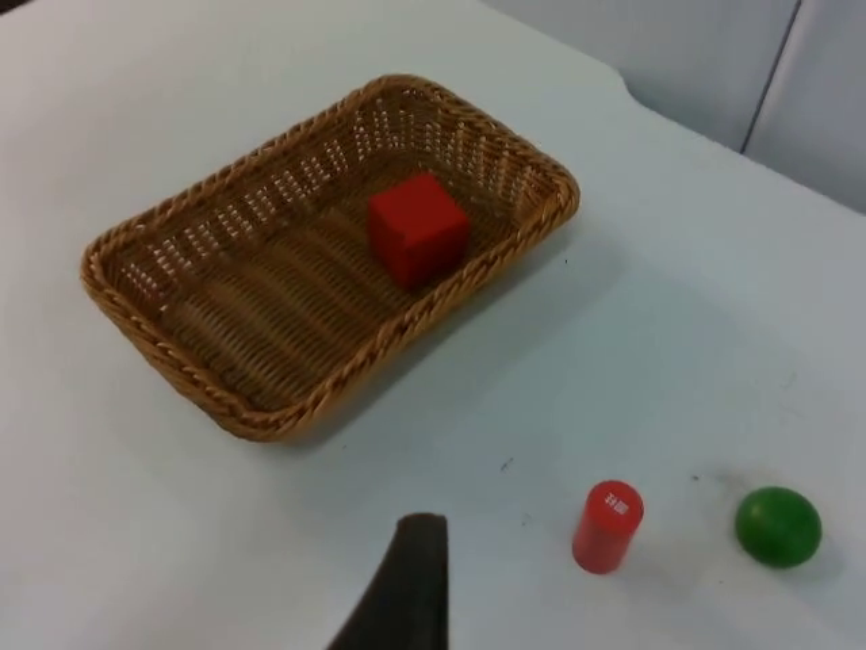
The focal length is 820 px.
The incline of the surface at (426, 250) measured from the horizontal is 86 degrees.
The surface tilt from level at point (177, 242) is 79 degrees.
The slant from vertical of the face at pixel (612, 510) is 87 degrees.
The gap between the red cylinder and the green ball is 6.3 centimetres.
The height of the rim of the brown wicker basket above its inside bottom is 5.4 centimetres.
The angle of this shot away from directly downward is 38 degrees.
